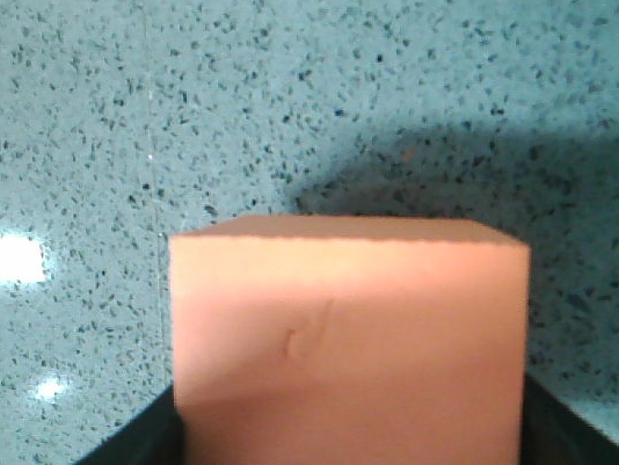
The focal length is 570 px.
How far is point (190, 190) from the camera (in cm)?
17.2
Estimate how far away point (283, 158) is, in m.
0.161
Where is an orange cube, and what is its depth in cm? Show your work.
Position in the image: (348, 380)
Opposite edges: (174, 379), (523, 379)
Size in pixels = 523 - 174 = 349 px
Physical size ≈ 5.8 cm
Depth = focal length × physical size / size in pixels = 570 × 5.8 / 349 = 9.5 cm
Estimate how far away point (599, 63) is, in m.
0.134
